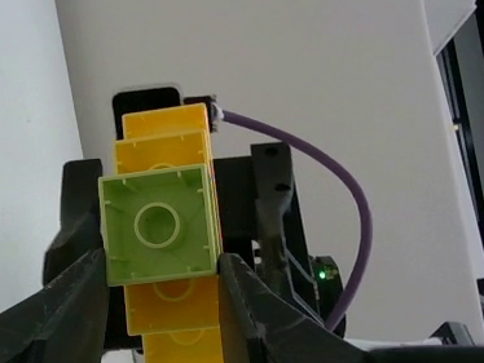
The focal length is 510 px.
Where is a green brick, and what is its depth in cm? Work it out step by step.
Location: (157, 212)
Edge pixels: (102, 231), (216, 219)
Size in the image = √((216 − 102)² + (231 − 219)²) = 115 px
True size ≈ 3.4 cm
Depth = focal length × true size ÷ size in the image = 510 × 3.4 ÷ 115 = 15.1 cm
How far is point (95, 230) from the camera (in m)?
0.232
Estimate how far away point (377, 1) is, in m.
0.734
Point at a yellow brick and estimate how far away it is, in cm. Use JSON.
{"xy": [180, 352], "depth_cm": 17.2}
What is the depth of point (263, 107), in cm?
76.2
